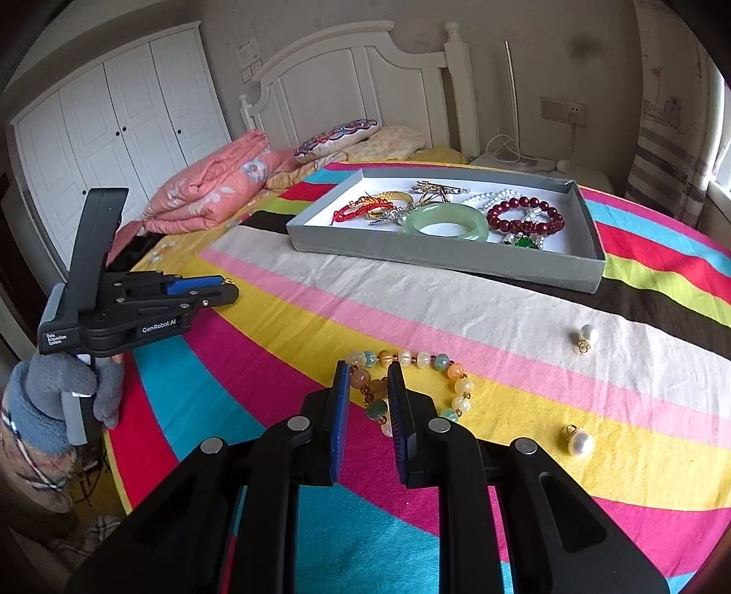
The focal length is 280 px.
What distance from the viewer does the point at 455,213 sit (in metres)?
0.259

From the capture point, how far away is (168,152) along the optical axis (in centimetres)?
152.9

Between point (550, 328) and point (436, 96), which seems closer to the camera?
point (550, 328)

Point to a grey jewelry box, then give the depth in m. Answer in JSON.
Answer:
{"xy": [439, 254], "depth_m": 0.212}

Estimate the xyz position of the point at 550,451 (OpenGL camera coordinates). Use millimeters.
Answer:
(92, -75, -104)

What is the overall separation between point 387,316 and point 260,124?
197.3cm

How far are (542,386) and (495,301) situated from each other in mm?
73

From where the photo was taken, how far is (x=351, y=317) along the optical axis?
20.5cm

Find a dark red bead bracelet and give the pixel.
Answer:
(526, 215)

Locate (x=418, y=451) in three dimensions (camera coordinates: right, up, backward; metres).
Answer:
(0.014, -0.042, -0.070)

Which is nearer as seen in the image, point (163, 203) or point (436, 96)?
point (436, 96)

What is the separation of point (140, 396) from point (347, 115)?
1420mm

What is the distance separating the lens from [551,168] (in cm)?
72.2

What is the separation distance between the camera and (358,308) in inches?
8.30

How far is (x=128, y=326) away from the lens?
0.128m

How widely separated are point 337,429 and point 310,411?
1.4 cm

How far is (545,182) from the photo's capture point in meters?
0.263

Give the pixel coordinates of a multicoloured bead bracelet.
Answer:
(414, 382)

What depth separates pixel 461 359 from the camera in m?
0.159

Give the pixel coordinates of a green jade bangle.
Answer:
(446, 216)

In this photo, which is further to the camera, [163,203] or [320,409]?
[163,203]
